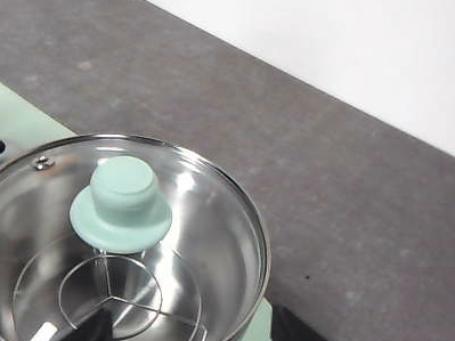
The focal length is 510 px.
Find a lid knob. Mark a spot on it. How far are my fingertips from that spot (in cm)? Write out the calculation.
Where the fingertips would meet: pixel (194, 324), depth ≈ 12.3 cm
Lid knob: pixel (121, 213), depth ≈ 23.4 cm
Ahead = object depth − fingertip depth = 23.4 − 12.3 = 11.1 cm
Right of the fingertips ≈ -3.2 cm
Down from the fingertips ≈ -2.4 cm
Straight-line distance = √(ahead² + right² + down²) = √(11.1² + (-3.2)² + (-2.4)²) = 11.8 cm
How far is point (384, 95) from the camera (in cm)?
64.0
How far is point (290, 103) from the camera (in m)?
0.645
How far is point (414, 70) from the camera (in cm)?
60.2
